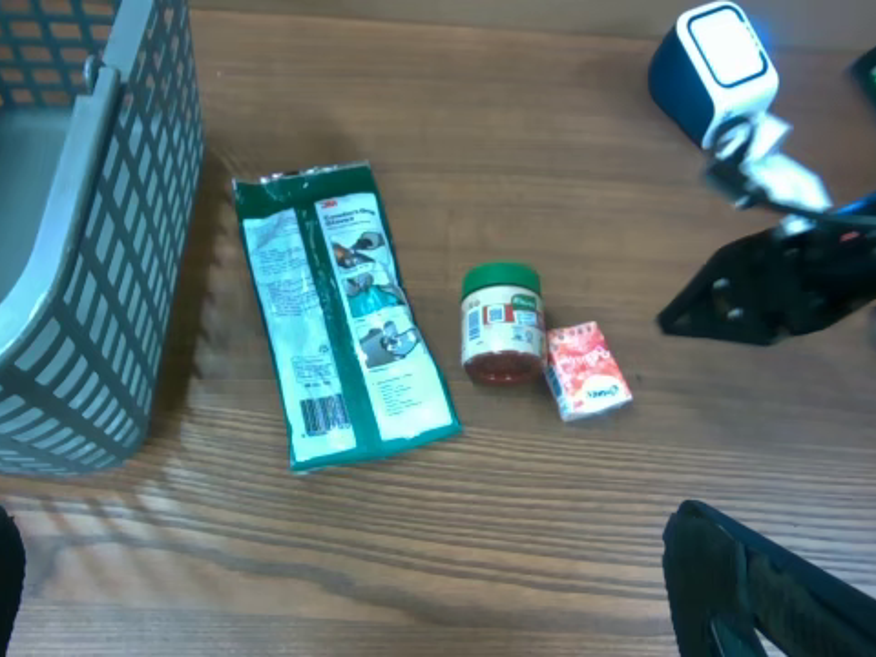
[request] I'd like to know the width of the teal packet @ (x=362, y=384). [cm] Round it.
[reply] 12cm.
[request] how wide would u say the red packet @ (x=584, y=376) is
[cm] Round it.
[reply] 6cm.
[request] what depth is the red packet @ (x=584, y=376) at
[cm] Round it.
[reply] 48cm.
